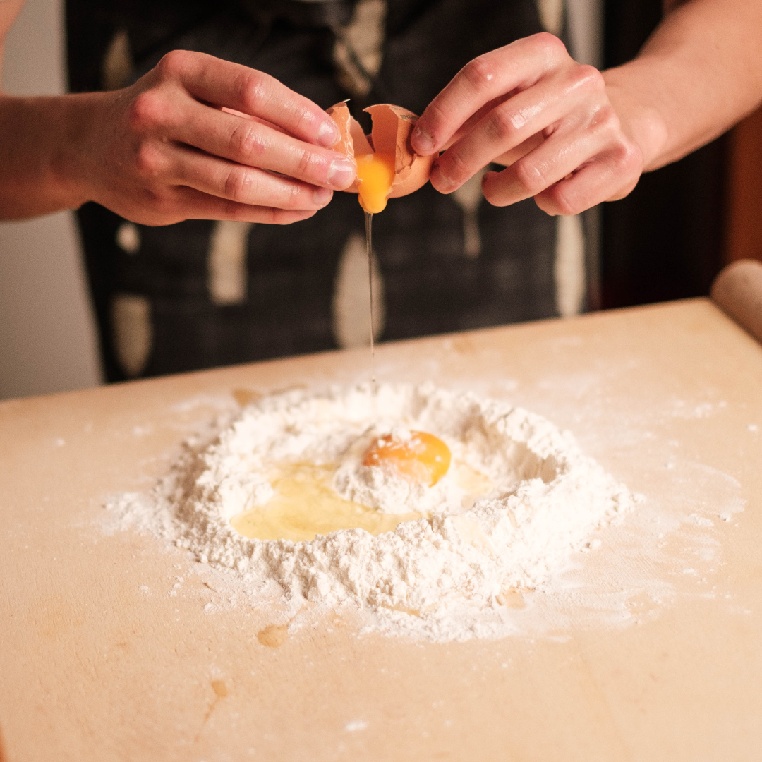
Does the width of the broken egg at pixel (381, 154) exceed 2 centimetres? Reply YES or NO. YES
From the camera, how far is the raw egg in flour well at pixel (329, 507)? In centimetres, please. 63 centimetres
